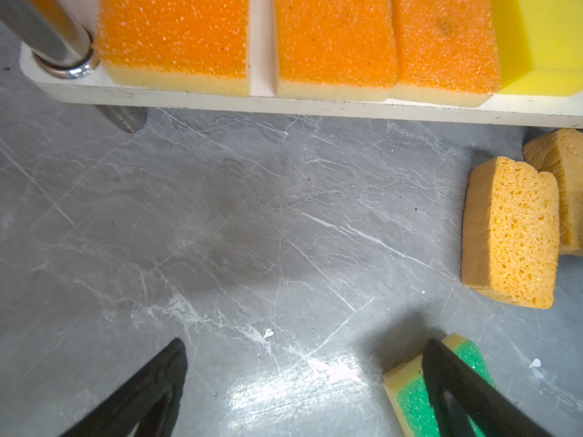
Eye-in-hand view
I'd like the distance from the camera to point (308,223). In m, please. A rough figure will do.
Roughly 0.21m.
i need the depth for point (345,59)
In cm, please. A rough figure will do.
Roughly 13cm.
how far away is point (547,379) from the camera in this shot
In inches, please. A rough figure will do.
Roughly 8in.
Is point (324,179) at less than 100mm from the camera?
No.
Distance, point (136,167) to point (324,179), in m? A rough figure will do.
Roughly 0.15m.
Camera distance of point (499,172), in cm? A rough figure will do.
Roughly 20cm.
